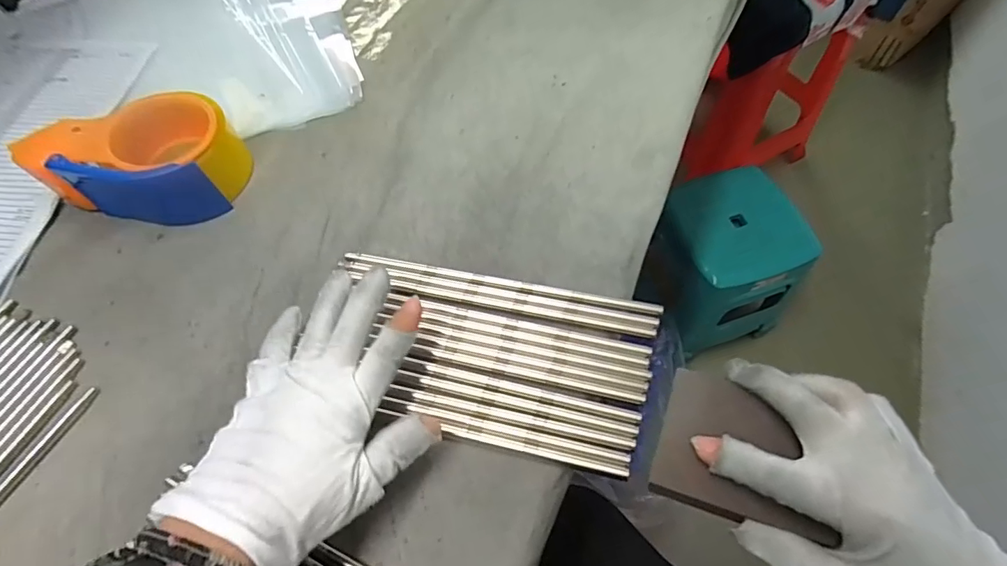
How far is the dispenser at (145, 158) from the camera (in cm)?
37.2
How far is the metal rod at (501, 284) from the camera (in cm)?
34.2
